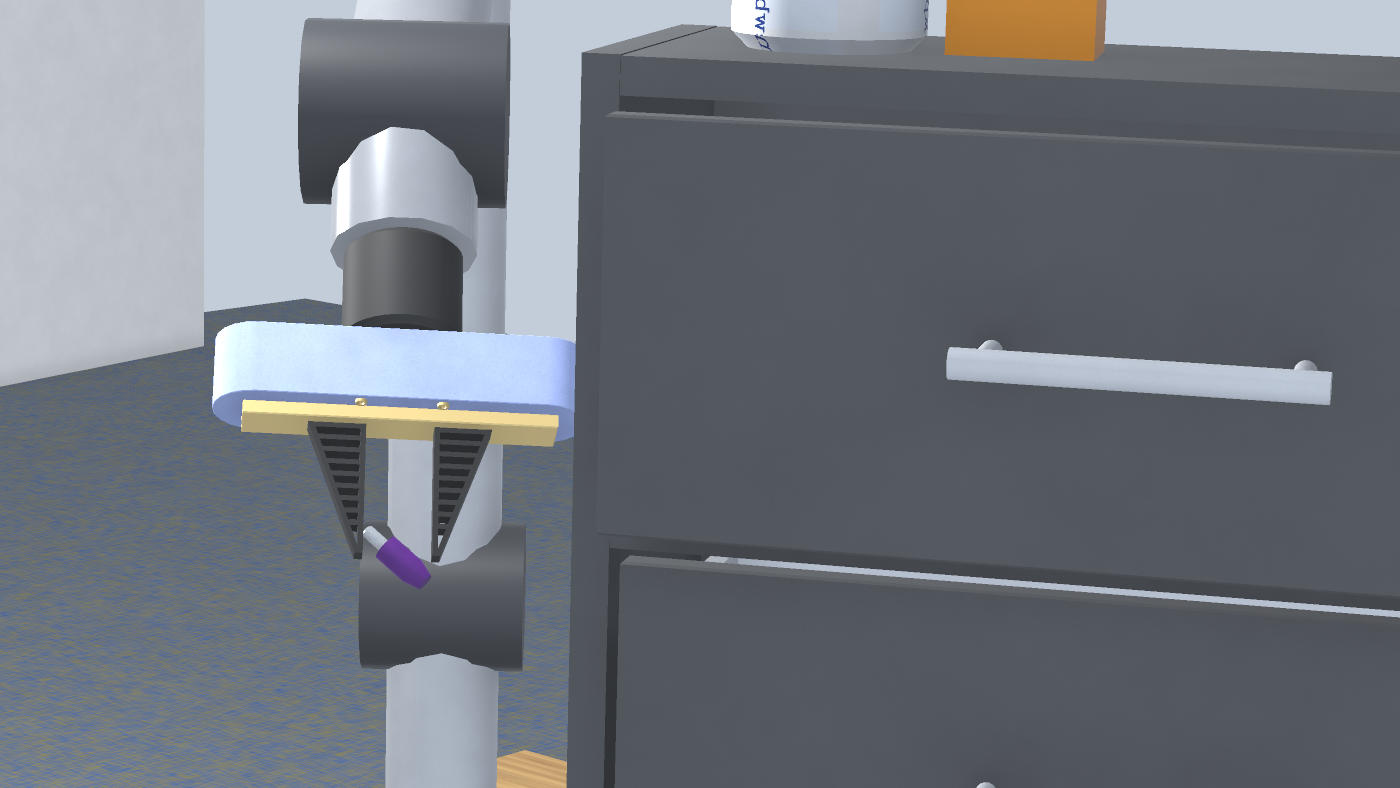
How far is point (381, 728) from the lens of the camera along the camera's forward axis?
443.3 cm

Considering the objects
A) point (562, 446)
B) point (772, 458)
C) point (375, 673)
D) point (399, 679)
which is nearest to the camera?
point (772, 458)

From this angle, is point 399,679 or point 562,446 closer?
point 399,679

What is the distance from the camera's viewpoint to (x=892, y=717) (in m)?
1.252

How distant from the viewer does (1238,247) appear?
1158 millimetres

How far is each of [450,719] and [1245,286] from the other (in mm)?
806

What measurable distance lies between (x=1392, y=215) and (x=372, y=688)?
3.571m

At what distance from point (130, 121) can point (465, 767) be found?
524.0 cm

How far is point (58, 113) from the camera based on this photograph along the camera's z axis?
6771 mm

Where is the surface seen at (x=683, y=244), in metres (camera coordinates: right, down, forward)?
(-0.006, -0.052, 1.203)

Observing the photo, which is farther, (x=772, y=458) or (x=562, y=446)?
(x=562, y=446)

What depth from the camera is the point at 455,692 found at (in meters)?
1.866

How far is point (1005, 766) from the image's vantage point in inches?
49.02

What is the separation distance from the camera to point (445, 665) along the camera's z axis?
1.862 m

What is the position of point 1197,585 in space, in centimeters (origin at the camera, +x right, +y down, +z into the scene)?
(17.8, 6.9, 123.0)

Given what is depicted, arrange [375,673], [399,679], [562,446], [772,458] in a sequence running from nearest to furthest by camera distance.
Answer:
[772,458] < [399,679] < [375,673] < [562,446]

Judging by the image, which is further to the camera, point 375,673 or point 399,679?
point 375,673

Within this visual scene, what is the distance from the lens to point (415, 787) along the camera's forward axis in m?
1.876

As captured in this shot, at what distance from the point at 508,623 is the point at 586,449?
58.8 centimetres

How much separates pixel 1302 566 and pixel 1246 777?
0.095 m

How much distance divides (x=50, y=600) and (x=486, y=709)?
328.3cm

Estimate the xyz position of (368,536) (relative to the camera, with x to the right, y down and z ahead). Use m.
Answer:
(-0.136, 0.058, 1.406)

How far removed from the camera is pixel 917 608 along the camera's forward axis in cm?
124.3
